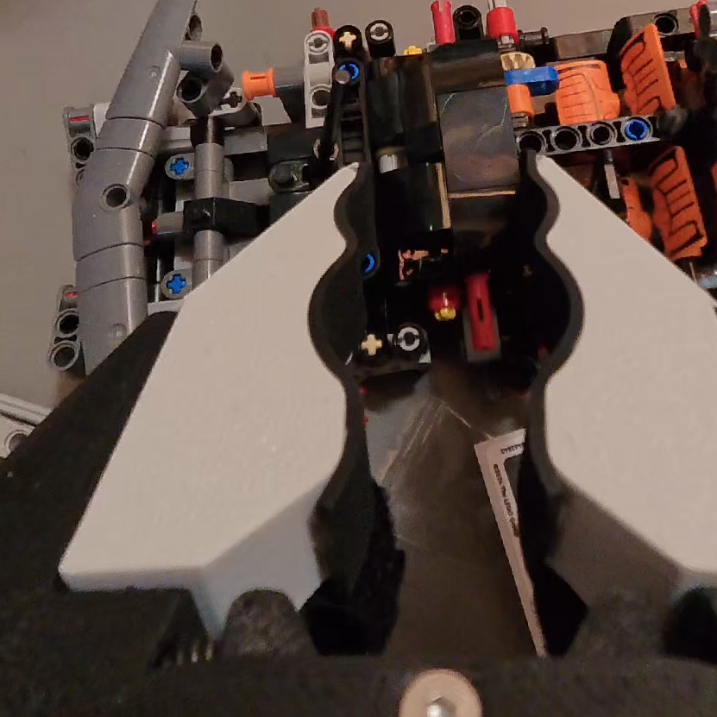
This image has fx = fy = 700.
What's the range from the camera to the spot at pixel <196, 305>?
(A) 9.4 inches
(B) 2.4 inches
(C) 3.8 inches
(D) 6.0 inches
C
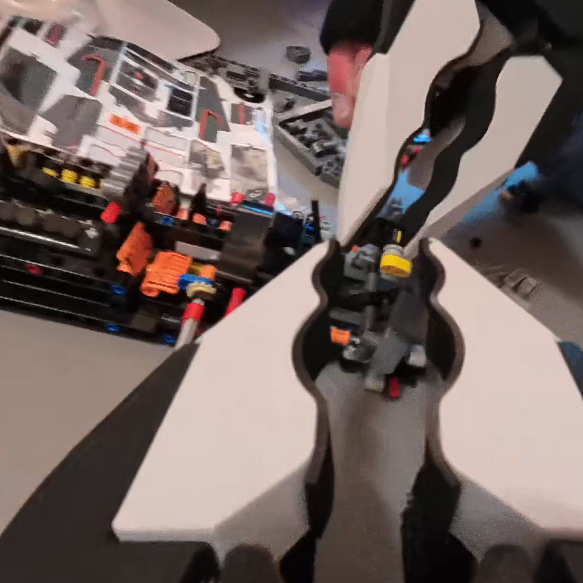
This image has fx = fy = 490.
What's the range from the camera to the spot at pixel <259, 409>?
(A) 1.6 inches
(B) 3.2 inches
B
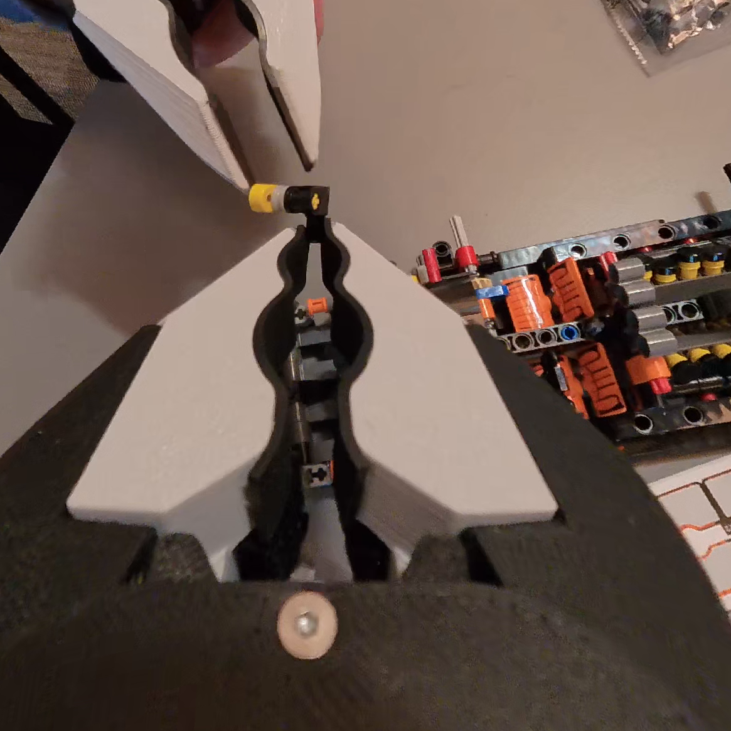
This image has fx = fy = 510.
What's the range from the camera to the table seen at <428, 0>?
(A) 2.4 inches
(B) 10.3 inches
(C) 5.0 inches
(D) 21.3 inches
B
